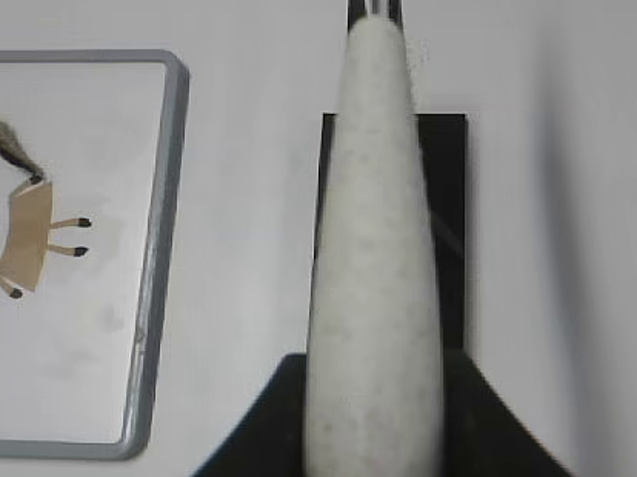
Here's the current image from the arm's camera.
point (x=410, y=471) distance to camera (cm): 9.2
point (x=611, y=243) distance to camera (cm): 37.6
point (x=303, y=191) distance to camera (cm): 41.0
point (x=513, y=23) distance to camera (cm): 41.9
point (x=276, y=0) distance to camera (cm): 44.5
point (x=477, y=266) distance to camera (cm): 38.4
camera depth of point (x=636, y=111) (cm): 39.3
